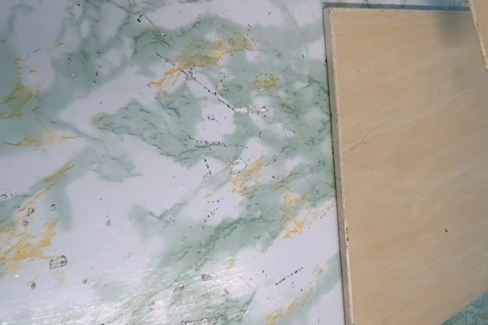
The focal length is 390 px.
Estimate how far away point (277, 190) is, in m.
0.294
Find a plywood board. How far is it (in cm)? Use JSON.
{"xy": [449, 135], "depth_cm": 40.9}
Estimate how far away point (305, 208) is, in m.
0.311
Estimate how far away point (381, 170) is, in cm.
35.4
